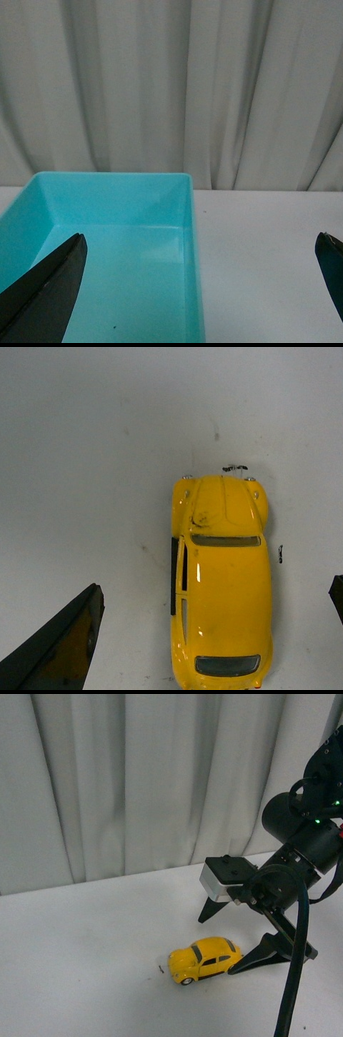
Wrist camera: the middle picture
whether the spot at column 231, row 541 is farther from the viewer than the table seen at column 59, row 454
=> no
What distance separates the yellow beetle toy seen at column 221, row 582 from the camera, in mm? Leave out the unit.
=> 111
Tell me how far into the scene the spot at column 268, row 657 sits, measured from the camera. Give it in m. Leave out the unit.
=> 0.116
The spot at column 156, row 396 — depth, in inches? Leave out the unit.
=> 6.5
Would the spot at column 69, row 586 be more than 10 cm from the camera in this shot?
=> yes
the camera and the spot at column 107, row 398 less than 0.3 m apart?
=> yes
